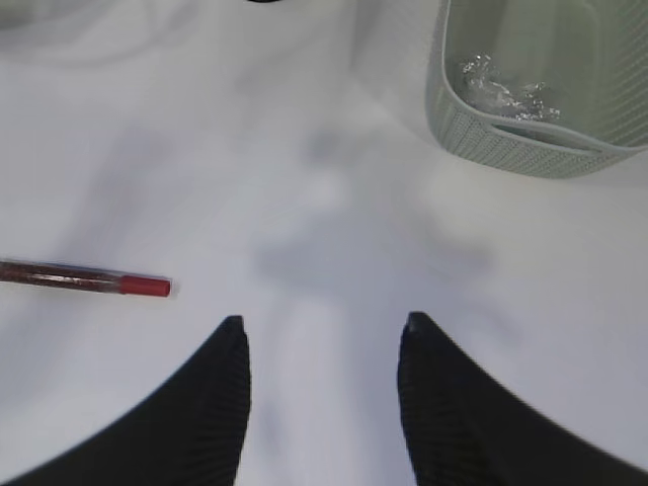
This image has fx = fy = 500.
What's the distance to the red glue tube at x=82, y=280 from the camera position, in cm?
about 35.6 cm
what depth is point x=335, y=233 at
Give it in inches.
about 14.8 in
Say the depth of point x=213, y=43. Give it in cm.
about 42.3 cm
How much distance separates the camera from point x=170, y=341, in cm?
about 35.5 cm
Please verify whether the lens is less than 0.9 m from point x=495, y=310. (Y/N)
Y
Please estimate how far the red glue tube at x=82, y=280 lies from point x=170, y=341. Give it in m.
about 0.076 m
